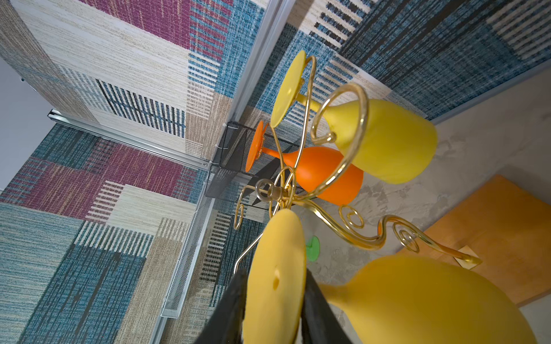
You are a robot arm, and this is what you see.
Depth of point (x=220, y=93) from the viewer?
The estimated depth of point (x=220, y=93) from the camera is 0.477m.

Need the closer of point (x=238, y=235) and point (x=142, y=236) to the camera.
Of point (x=238, y=235) and point (x=142, y=236), the shallower in depth is point (x=142, y=236).

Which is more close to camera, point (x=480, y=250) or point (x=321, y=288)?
Between point (x=480, y=250) and point (x=321, y=288), the one that comes first in depth is point (x=321, y=288).

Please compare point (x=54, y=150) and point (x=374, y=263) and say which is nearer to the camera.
Point (x=54, y=150) and point (x=374, y=263) differ in depth, and the closer of them is point (x=374, y=263).

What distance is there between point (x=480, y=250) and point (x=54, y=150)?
The real-world distance between point (x=480, y=250) and point (x=54, y=150) is approximately 1.113m.

